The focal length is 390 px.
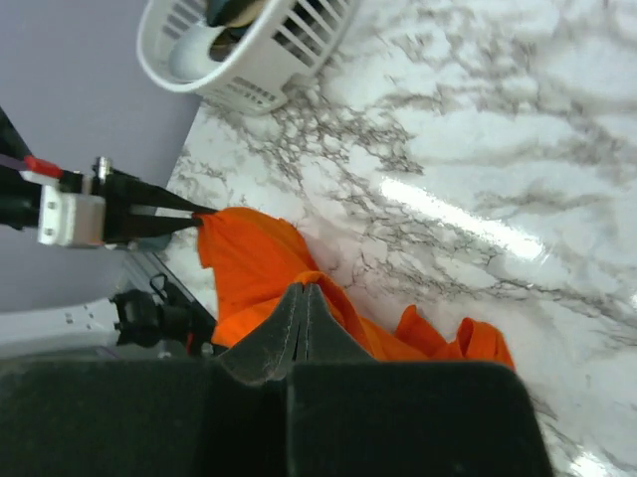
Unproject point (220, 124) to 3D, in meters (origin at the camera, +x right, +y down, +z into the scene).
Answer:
(-0.202, -0.233, 0.783)

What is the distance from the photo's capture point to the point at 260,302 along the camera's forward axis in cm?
43.4

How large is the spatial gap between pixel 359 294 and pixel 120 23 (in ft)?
2.122

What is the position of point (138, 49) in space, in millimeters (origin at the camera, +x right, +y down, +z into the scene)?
(-321, -337, 680)

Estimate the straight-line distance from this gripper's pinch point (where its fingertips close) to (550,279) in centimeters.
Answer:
35.6

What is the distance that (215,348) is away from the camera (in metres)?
0.690

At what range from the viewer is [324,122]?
61.9 centimetres

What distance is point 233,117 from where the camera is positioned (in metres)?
0.760

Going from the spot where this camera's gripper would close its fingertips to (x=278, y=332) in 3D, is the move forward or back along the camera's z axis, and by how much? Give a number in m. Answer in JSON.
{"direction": "back", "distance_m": 0.053}

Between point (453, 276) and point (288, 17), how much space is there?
0.406m

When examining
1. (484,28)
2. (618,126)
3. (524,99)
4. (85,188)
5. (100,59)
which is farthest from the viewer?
(100,59)

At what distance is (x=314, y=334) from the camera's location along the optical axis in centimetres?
9.5

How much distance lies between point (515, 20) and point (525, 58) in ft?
0.176

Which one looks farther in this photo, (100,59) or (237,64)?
(100,59)

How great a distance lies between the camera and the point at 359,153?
22.49 inches

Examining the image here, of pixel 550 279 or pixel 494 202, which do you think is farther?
pixel 494 202

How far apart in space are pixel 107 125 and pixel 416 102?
0.597m

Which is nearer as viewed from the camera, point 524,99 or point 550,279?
point 550,279

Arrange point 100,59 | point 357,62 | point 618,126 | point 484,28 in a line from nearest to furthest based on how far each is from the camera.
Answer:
point 618,126, point 484,28, point 357,62, point 100,59

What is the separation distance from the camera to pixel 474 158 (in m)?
0.471

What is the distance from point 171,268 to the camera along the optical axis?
2.656 ft

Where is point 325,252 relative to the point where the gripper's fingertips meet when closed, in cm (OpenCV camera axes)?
(1.3, -0.1, 43.1)

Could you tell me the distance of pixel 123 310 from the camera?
2.072 ft

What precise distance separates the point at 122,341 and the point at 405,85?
58.5 centimetres

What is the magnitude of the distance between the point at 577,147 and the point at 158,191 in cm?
43.5

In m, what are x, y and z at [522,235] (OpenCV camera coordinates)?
(0.221, -0.006, 0.427)

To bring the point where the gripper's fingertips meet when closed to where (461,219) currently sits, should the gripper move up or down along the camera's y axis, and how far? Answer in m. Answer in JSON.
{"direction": "up", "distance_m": 0.045}
